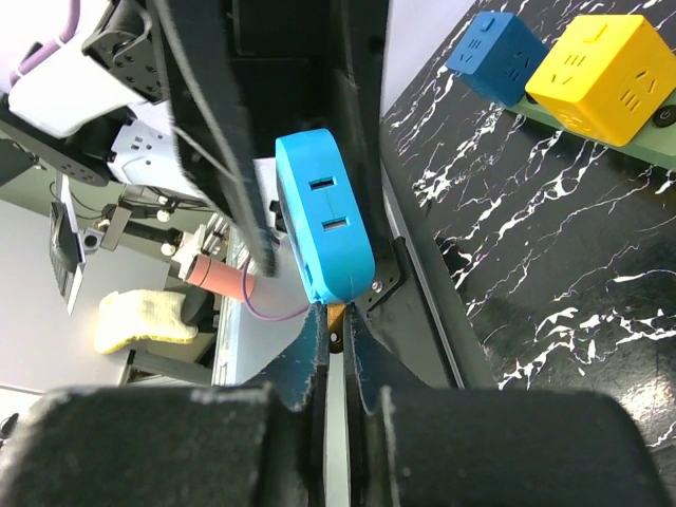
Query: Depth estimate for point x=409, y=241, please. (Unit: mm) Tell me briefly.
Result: Point x=409, y=241 has a depth from the camera of 507 millimetres.
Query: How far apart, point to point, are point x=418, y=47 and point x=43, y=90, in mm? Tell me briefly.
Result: The straight-line distance between point x=418, y=47 and point x=43, y=90 is 544 millimetres.
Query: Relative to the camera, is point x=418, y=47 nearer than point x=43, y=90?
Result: No.
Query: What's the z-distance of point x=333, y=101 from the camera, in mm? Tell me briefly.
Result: In camera coordinates, point x=333, y=101 has a depth of 173 millimetres.
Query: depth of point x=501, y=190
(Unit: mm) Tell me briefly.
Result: Relative to the camera, point x=501, y=190 sits at a depth of 412 millimetres.
